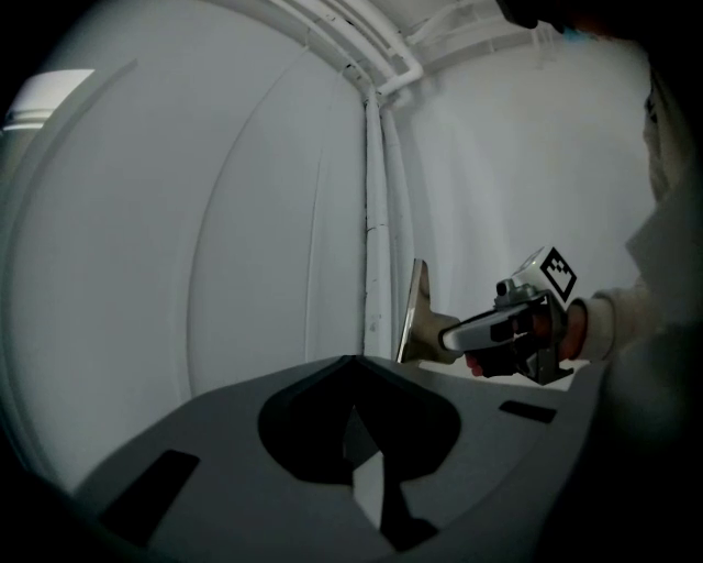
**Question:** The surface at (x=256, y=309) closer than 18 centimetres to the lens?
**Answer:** no

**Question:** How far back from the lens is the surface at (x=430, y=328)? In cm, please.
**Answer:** 17.7

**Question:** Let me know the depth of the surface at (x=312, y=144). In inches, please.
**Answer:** 20.0

